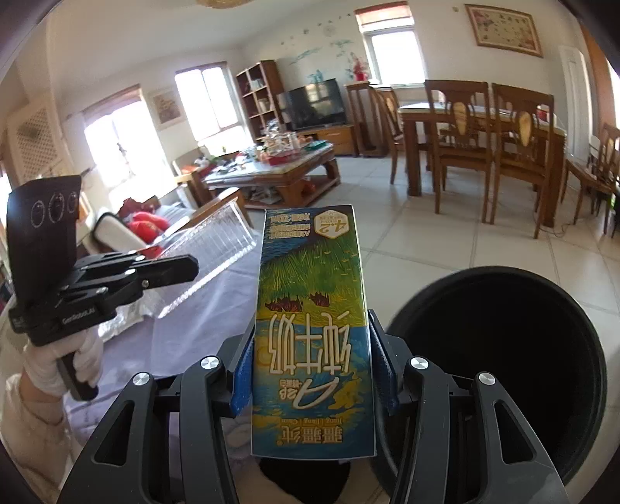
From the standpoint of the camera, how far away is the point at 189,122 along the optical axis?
9.884 feet

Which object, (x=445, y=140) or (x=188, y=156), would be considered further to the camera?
(x=188, y=156)

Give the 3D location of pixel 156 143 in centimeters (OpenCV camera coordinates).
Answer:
(-227.1, -172.0, 269.6)

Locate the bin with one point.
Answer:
(504, 349)

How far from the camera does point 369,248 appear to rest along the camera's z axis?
147.1 cm

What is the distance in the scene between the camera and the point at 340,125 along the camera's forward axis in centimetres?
299.8

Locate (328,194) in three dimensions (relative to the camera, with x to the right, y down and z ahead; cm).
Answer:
(16.6, -64.3, 226.6)

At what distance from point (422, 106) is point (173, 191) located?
3.331 metres

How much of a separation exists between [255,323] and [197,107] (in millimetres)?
4295

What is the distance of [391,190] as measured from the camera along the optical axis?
2037 millimetres

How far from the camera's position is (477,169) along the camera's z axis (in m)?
1.251

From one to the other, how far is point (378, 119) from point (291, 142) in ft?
4.632

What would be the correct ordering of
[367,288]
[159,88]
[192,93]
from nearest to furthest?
1. [367,288]
2. [159,88]
3. [192,93]

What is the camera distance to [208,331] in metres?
0.272

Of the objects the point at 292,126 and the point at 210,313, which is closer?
the point at 210,313

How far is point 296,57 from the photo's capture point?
2.851 metres

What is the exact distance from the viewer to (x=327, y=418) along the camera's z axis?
0.252 feet

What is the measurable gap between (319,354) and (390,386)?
3.1 cm
